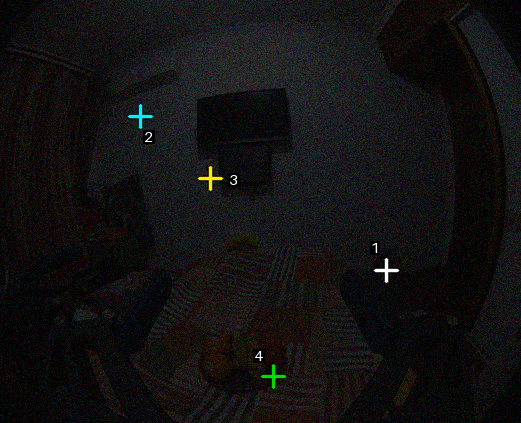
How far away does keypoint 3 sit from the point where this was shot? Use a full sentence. The camera sees keypoint 3 at a depth of 1.59 m.
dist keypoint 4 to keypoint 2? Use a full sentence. Taking depth into account, keypoint 4 and keypoint 2 are 2.16 m apart.
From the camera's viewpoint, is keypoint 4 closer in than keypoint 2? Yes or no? Yes
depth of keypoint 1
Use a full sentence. The distance from the camera to keypoint 1 is 1.28 m.
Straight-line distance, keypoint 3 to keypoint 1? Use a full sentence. A string stretched from keypoint 3 to keypoint 1 would measure 1.59 m.
